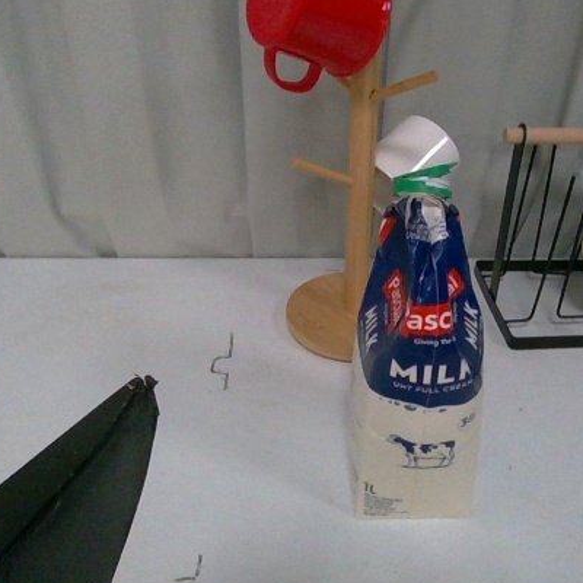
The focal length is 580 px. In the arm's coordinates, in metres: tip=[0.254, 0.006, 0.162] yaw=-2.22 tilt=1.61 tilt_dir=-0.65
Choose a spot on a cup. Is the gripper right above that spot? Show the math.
Cup: at (319, 8)
Spot straight below the gripper: below the image
Offset right in the image ≈ -0.016 m
Offset up in the image ≈ 0.296 m
Image right, in the arm's axes = (cos(yaw), sin(yaw)) = (cos(-2.22), sin(-2.22)) = (-0.605, -0.797)
Image up, in the arm's axes = (-sin(yaw), cos(yaw)) = (0.797, -0.605)
Move = offset right * image right + offset up * image up = -0.016 * (-0.605, -0.797) + 0.296 * (0.797, -0.605) = (0.246, -0.166) m
New position = tip + move = (0.254, 0.006) + (0.246, -0.166) = (0.500, -0.160) m
Distance to move = sqrt(0.246^2 + (-0.166)^2) = 0.297 m
Lined up (within 0.02 m)? 0.297 >= 0.02, so no
